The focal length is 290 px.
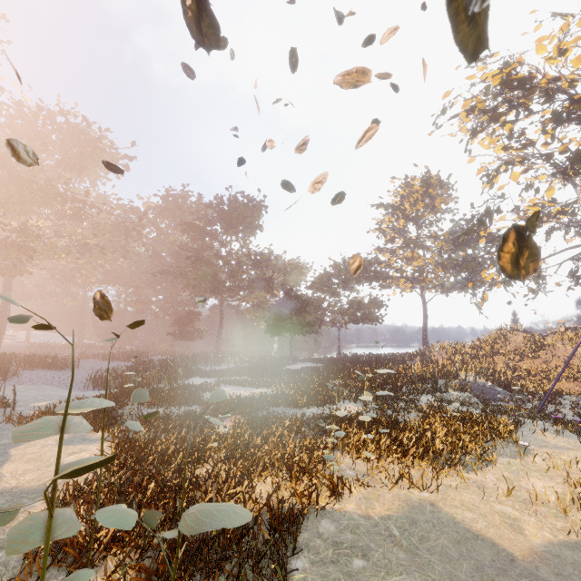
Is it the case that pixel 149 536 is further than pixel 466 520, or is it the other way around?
pixel 466 520

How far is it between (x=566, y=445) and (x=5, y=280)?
55.0m

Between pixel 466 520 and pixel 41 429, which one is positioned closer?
pixel 41 429

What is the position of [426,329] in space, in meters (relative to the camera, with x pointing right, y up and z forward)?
(24.13, -7.02, 51.66)

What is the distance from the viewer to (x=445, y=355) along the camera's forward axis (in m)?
33.0

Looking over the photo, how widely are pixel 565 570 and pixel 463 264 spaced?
47856 mm

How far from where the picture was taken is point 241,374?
23062 mm

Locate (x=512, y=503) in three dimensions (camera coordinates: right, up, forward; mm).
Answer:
(4355, -4176, 5699)

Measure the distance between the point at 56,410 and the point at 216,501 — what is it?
135 inches

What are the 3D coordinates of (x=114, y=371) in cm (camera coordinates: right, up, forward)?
(-1554, -719, 2570)

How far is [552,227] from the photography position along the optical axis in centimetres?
3534

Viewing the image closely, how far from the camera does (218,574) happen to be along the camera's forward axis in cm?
346

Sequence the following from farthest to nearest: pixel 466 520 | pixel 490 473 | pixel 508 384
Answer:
pixel 508 384
pixel 490 473
pixel 466 520

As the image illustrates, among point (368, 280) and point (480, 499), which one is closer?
point (480, 499)

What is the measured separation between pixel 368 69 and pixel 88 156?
5262cm

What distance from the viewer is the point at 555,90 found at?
20.6m

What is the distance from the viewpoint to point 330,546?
4340 millimetres

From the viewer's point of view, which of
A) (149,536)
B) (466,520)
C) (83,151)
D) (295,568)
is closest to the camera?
(295,568)

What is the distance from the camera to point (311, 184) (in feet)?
15.0

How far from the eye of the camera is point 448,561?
4227mm

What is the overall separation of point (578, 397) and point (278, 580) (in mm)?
24441

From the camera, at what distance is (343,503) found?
5.41m

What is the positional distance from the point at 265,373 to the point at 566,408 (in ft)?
63.0
